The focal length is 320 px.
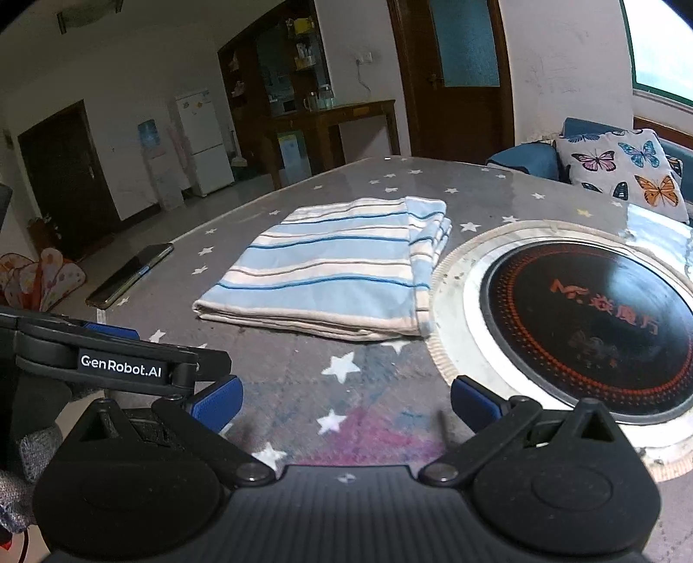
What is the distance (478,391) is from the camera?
0.107 m

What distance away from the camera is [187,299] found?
1.077 feet

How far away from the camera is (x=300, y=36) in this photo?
240.5 cm

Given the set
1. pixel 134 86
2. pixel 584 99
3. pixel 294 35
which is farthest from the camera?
pixel 134 86

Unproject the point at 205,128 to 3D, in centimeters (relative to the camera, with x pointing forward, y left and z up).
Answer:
(333.8, 175.9, 217.2)

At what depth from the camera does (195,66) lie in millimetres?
3194

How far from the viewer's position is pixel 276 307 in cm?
26.4

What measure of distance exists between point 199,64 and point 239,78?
0.699 m

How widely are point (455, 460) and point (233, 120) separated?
493.0cm

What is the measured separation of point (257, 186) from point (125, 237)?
1794 millimetres

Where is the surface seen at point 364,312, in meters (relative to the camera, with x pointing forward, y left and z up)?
(0.237, -0.014, -0.007)

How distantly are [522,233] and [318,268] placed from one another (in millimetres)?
236

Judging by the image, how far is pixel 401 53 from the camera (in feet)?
5.978

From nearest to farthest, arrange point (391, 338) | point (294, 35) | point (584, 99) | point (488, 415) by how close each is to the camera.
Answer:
point (488, 415) < point (391, 338) < point (584, 99) < point (294, 35)

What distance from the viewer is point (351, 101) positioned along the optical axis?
238.6 centimetres

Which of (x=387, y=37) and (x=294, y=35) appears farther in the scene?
(x=294, y=35)

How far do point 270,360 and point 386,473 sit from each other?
0.195 m

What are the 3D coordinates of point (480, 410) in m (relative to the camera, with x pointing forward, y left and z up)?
(0.102, -0.047, -0.038)

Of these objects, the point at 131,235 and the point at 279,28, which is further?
the point at 131,235

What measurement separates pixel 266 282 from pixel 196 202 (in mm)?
4002

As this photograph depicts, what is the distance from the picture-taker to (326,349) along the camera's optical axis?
0.244 meters

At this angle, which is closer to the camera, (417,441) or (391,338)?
(417,441)

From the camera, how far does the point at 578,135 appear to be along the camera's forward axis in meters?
1.108
